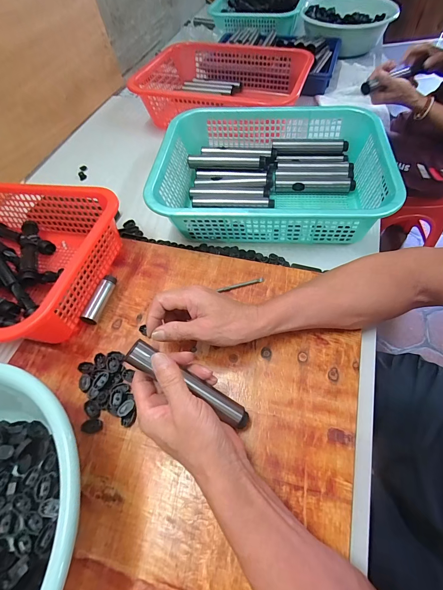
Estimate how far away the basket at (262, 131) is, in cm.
53.1
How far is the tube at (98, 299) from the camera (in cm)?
43.3
